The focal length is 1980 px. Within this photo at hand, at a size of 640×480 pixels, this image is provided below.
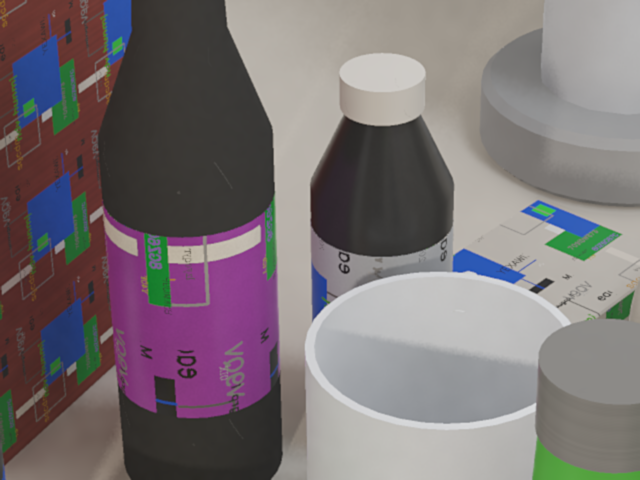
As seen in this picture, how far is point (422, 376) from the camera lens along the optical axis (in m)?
0.707

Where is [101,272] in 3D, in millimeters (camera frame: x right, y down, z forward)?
(-85, 13, 773)

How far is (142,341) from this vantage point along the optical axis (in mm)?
693

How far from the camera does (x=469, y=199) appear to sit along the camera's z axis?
0.909m

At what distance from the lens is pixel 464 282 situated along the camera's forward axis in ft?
2.248

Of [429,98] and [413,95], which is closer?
[413,95]

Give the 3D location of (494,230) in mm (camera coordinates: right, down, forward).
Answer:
(73, -4, 835)

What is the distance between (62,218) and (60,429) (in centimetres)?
8.6

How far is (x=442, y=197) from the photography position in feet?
2.309

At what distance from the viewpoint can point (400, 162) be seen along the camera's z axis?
0.693 m

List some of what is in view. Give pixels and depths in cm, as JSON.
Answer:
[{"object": "mug", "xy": [426, 376], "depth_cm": 70.7}]

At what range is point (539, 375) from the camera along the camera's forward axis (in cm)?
40.0

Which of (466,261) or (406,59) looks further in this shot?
(466,261)

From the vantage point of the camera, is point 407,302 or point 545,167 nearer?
point 407,302

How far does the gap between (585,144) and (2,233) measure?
296 millimetres

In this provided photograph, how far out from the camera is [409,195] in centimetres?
69.5

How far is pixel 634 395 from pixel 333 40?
2.224 ft

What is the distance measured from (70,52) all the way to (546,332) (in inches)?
7.82
